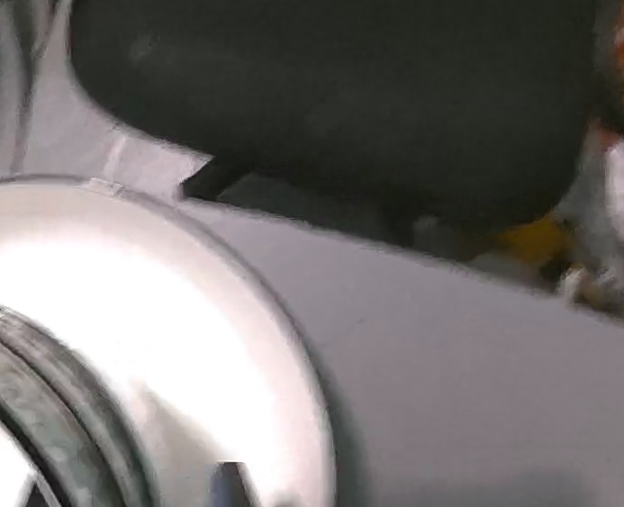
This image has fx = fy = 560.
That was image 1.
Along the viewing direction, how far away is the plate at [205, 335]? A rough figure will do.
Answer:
5 inches.
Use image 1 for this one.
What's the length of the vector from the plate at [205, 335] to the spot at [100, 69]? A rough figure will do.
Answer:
15 inches.
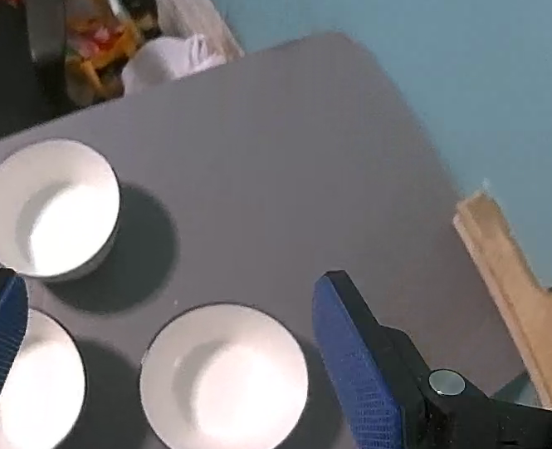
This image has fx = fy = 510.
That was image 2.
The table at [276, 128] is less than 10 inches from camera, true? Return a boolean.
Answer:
False
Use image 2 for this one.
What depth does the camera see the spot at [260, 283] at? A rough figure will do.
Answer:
16 inches.
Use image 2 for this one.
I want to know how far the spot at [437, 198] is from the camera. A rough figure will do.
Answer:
17 inches.
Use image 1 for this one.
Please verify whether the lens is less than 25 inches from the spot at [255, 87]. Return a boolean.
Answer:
True
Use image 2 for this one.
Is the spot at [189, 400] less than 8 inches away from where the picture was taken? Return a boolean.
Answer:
False
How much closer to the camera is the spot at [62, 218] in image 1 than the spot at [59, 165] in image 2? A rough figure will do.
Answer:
9 inches.
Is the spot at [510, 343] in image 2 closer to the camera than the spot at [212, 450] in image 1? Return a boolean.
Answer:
False
